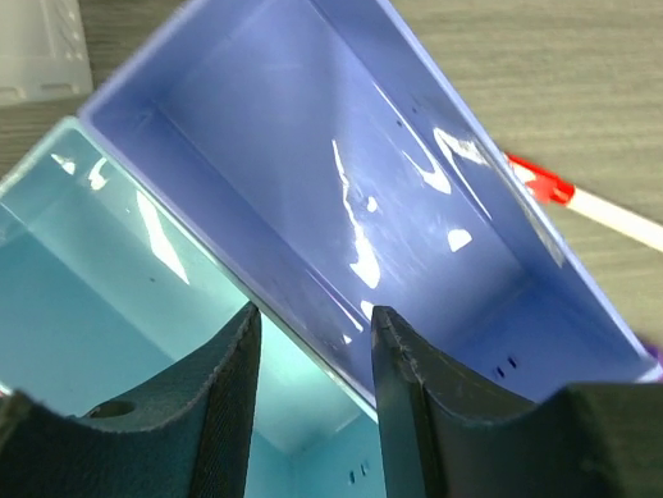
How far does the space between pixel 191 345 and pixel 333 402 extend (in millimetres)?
67

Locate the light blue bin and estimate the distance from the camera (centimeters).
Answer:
(74,313), 18.0 centimeters

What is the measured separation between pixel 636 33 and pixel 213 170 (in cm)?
17.1

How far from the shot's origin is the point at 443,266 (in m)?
0.203

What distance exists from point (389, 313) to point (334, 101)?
85 millimetres

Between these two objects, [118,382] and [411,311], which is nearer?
[118,382]

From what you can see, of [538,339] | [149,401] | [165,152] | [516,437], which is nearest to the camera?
[516,437]

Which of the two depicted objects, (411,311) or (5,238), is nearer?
(5,238)

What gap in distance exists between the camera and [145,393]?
8.1 cm

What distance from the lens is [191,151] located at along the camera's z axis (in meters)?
0.182

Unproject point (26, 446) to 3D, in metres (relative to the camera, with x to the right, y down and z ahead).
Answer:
(-0.021, 0.013, 0.034)

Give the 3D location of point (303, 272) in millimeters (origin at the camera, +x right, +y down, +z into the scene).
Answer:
(-11, 9, 194)

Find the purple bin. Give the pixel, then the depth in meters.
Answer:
(342, 195), 0.191 meters

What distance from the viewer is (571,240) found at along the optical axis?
220 mm

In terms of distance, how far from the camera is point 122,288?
0.646 feet

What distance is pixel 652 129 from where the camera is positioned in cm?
20.6

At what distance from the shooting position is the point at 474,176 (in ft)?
0.577

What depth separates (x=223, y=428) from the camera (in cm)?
8.5
